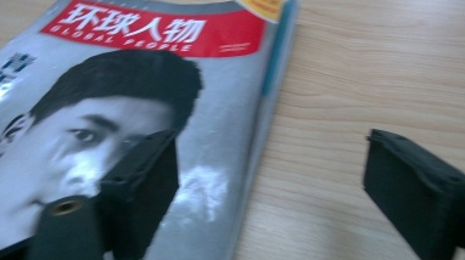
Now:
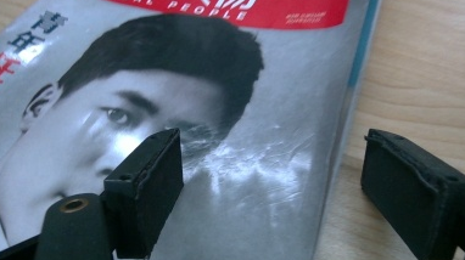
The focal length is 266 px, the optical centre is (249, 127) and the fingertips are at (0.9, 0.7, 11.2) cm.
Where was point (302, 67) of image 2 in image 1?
[231, 85]
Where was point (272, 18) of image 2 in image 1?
[209, 49]
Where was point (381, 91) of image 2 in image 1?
[294, 99]
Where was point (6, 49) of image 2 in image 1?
out of view
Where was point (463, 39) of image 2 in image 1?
[355, 56]
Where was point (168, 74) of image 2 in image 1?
[126, 99]
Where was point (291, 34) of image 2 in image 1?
[224, 60]
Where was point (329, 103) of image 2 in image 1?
[249, 110]
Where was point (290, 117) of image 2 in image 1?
[222, 123]
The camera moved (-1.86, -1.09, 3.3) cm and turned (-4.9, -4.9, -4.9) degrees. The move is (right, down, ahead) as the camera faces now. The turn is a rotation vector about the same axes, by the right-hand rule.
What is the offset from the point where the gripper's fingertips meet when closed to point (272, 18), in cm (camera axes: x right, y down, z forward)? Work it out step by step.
In image 1: (209, 49)
Lens distortion: small
Without the rotation = (209, 49) rotated by (4.9, 4.9, 4.9) degrees = (239, 22)
Disparity in x = 239 - 272 = -33 px
Pixels from centre = 239 - 249 = -10 px
Depth = (focal length * move right - pixels from centre * move ahead) / disparity = (266 * (-1.86) - (-10) * 3.3) / (-33) = (-494.76 - (-33)) / (-33) = -461.76 / (-33) = 14.0 cm
Right of the camera = (x - centre x) * depth / focal length = (272 - 249) * 14.0 / 266 = 1.2 cm
Down from the camera = (y - centre y) * depth / focal length = (18 - 127) * 14.0 / 266 = -5.7 cm
From the fingertips = (right, down, depth) - fingertips = (1.2, -5.7, 14.0) - (0.9, 0.7, 11.2) = (0.3, -6.4, 2.8) cm
Between the fingers? no
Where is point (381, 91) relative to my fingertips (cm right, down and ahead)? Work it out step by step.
In image 1: (294, 99)
Lens distortion: small
Without the rotation = (294, 99) rotated by (4.9, 4.9, 4.9) degrees = (322, 80)
Disparity in x = 322 - 381 = -59 px
Pixels from centre = 322 - 249 = 73 px
Depth = (focal length * move right - pixels from centre * move ahead) / disparity = (266 * (-1.86) - 73 * 3.3) / (-59) = (-494.76 - 240.9) / (-59) = -735.66 / (-59) = 12.5 cm
Right of the camera = (x - centre x) * depth / focal length = (381 - 249) * 12.5 / 266 = 6.2 cm
Down from the camera = (y - centre y) * depth / focal length = (91 - 127) * 12.5 / 266 = -1.7 cm
From the fingertips = (right, down, depth) - fingertips = (6.2, -1.7, 12.5) - (0.9, 0.7, 11.2) = (5.3, -2.4, 1.3) cm
Between the fingers? no
